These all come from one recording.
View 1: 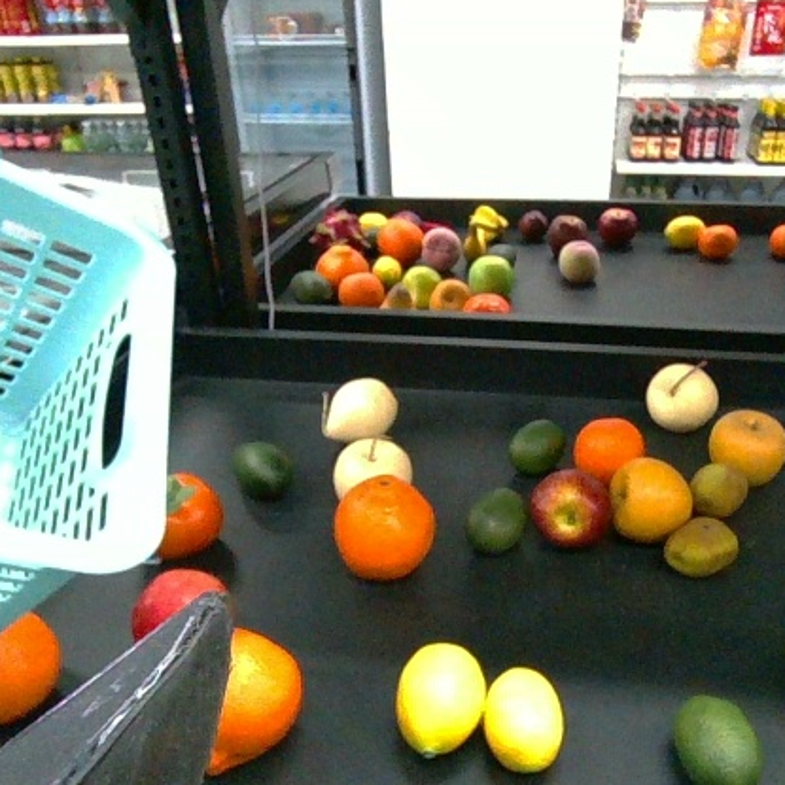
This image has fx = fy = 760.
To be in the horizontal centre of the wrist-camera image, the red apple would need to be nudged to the left.
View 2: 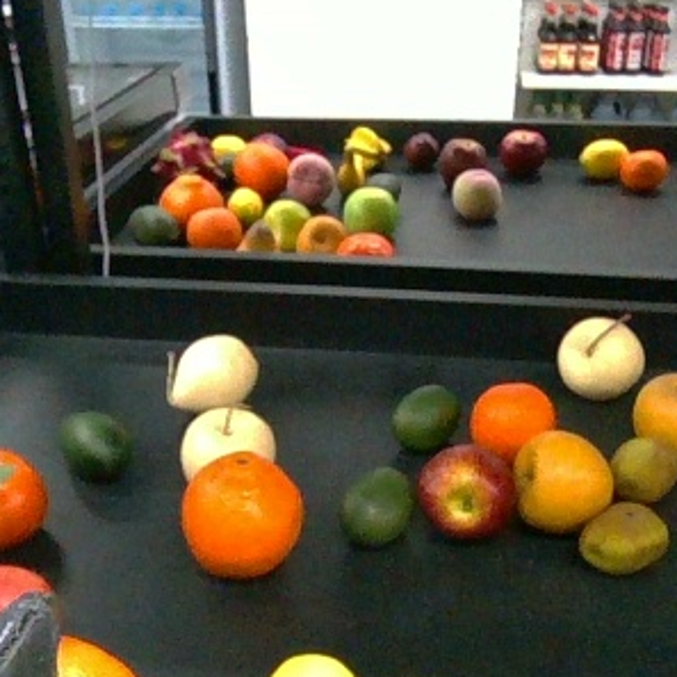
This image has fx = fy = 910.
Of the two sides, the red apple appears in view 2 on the right.
